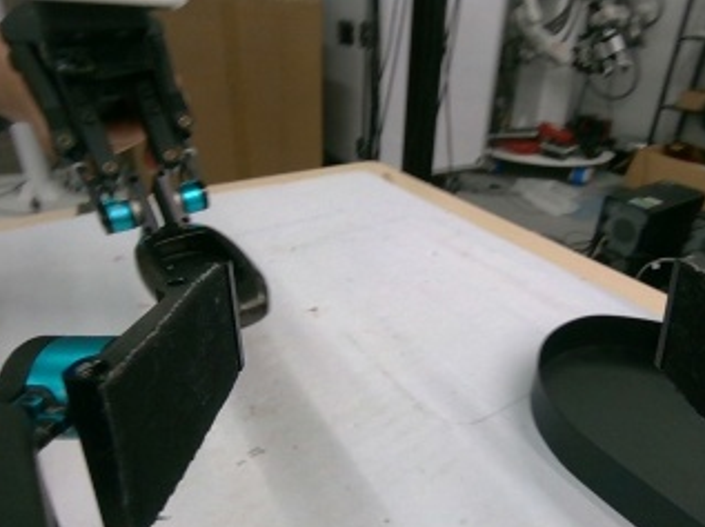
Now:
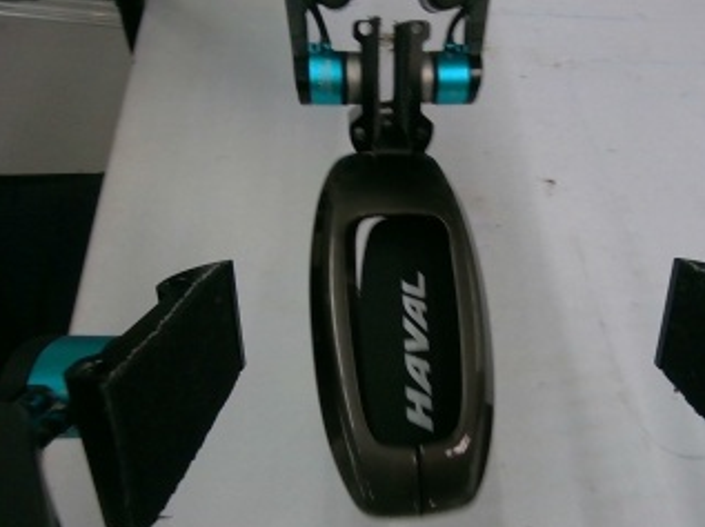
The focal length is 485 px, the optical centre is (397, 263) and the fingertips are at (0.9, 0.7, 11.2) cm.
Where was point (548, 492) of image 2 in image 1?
[392, 487]
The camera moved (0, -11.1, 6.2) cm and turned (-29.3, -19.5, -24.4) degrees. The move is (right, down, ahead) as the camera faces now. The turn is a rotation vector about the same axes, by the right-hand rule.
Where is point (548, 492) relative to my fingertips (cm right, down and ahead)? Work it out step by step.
Same point in image 1: (392, 487)
Lens distortion: small
Corrected for the turn = (392, 487) rotated by (29.3, 19.5, 24.4) degrees = (517, 246)
Disparity in y = 246 - 492 = -246 px
Pixels from centre = 246 - 263 = -17 px
Depth = (focal length · move down - pixels from centre · move ahead) / disparity = (485 · (-11.1) - (-17) · 6.2) / (-246) = (-5383.5 - (-105.4)) / (-246) = -5278.1 / (-246) = 21.5 cm
Right of the camera = (x - centre x) · depth / focal length = (548 - 397) · 21.5 / 485 = 6.7 cm
Down from the camera = (y - centre y) · depth / focal length = (492 - 263) · 21.5 / 485 = 10.2 cm
From the fingertips = (right, down, depth) - fingertips = (6.7, 10.2, 21.5) - (0.9, 0.7, 11.2) = (5.8, 9.5, 10.3) cm
Is that point where the fingertips would close? no
